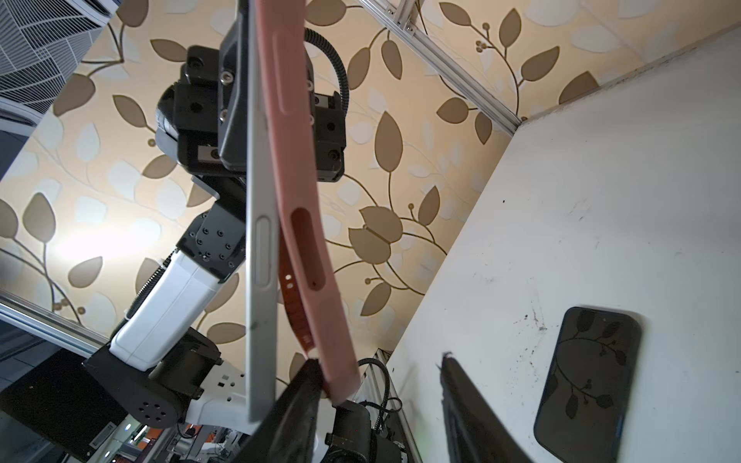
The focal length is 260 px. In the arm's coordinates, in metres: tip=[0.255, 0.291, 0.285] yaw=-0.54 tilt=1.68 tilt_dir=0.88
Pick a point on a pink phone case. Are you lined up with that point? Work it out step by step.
Pink phone case: at (333, 344)
Going straight down, the gripper lands at: (376, 373)
Offset right in the picture ≈ 0.005 m, after correcting for the viewing angle (in raw pixels, the point is left of the landing spot)
Offset up in the picture ≈ -0.005 m, after correcting for the viewing angle (in raw pixels, the point is above the landing spot)
Picture right, in the arm's axes = (cos(yaw), sin(yaw)) = (cos(-0.54), sin(-0.54)) = (0.858, -0.514)
Picture up, in the arm's axes = (-sin(yaw), cos(yaw)) = (0.514, 0.858)
Move = offset right · picture right + offset up · picture up = 0.005 · (0.858, -0.514) + (-0.005) · (0.514, 0.858) = (0.002, -0.007) m
Target = tip + move = (0.255, 0.291) + (0.002, -0.007) = (0.257, 0.284) m
Length of the move = √(0.002² + (-0.007)²) = 0.007 m
Lined up (within 0.02 m)? 0.007 < 0.02, so yes
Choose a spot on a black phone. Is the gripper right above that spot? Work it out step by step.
Black phone: at (580, 417)
Going straight down, the gripper lands at: (376, 373)
Offset right in the picture ≈ -0.022 m, after correcting for the viewing angle (in raw pixels, the point is right of the landing spot)
Offset up in the picture ≈ 0.121 m, after correcting for the viewing angle (in raw pixels, the point is below the landing spot)
Picture right, in the arm's axes = (cos(yaw), sin(yaw)) = (cos(-0.54), sin(-0.54)) = (0.858, -0.514)
Picture up, in the arm's axes = (-sin(yaw), cos(yaw)) = (0.514, 0.858)
Move = offset right · picture right + offset up · picture up = -0.022 · (0.858, -0.514) + 0.121 · (0.514, 0.858) = (0.043, 0.115) m
Target = tip + move = (0.255, 0.291) + (0.043, 0.115) = (0.298, 0.406) m
Length of the move = √(0.043² + 0.115²) = 0.123 m
Lined up (within 0.02 m)? 0.123 ≥ 0.02, so no
